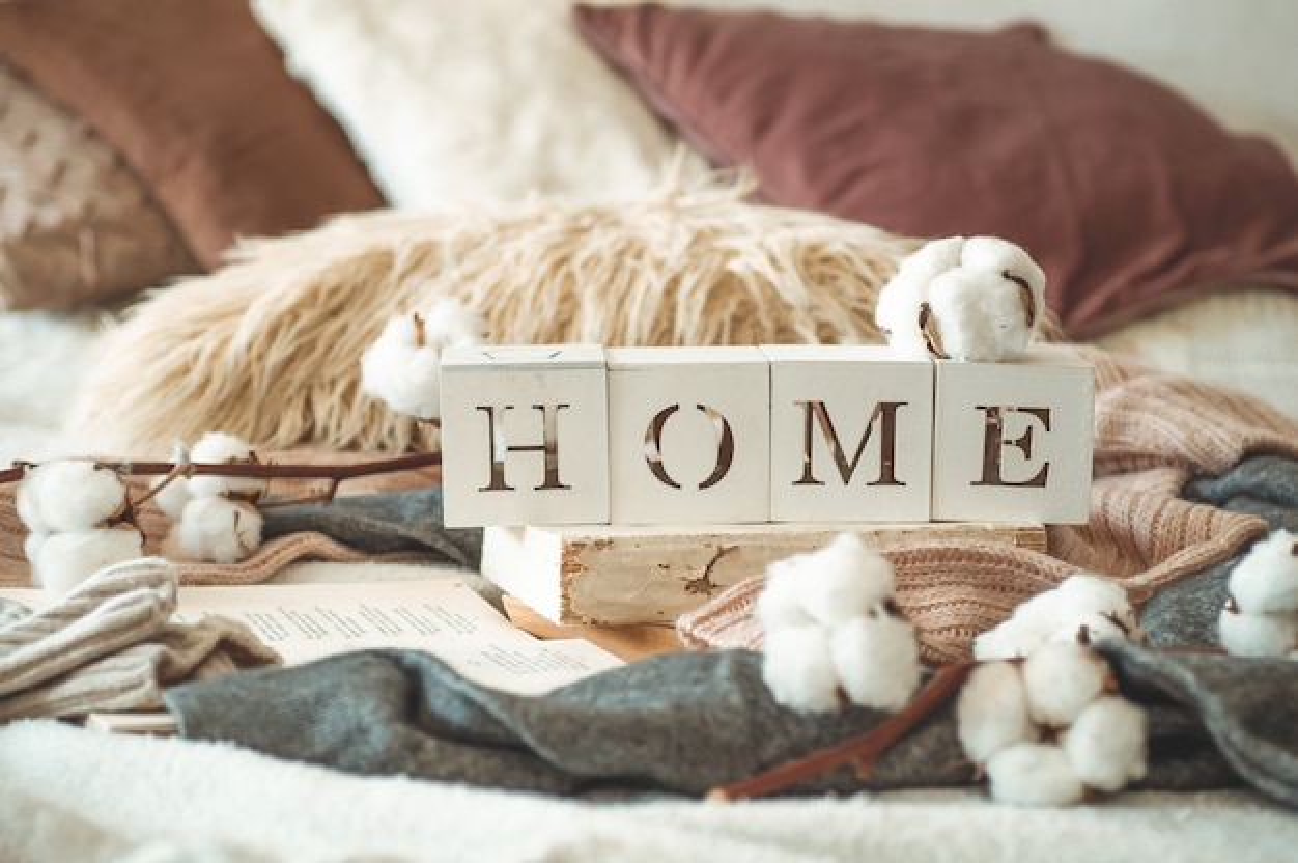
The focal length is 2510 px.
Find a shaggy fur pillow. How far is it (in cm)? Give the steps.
Position in the image: (496, 266)
Endpoints: (92, 378), (913, 241)
Size in the image = √((913 - 92)² + (378 - 241)²) = 832 px
True size ≈ 39.9 cm
Distance = focal length × true size / size in the image = 2510 × 39.9 / 832 = 120.4 cm
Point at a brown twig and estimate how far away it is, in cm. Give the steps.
Position in the image: (855, 745)
Endpoints: (710, 799), (973, 666)
Size in the image = √((973 - 710)² + (799 - 666)²) = 295 px
True size ≈ 9.0 cm
Distance = focal length × true size / size in the image = 2510 × 9.0 / 295 = 76.6 cm
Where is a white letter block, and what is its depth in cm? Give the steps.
Position in the image: (523, 434)
Endpoints: (521, 345), (525, 523)
Size in the image = √((525 - 521)² + (523 - 345)²) = 178 px
True size ≈ 6.7 cm
Distance = focal length × true size / size in the image = 2510 × 6.7 / 178 = 94.5 cm
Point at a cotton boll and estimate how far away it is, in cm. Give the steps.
Position in the image: (1062, 619)
Endpoints: (975, 642), (1129, 602)
Size in the image = √((1129 - 975)² + (642 - 602)²) = 159 px
True size ≈ 5.3 cm
Distance = focal length × true size / size in the image = 2510 × 5.3 / 159 = 83.7 cm
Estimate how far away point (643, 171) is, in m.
1.472
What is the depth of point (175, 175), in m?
1.421
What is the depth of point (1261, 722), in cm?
78.0
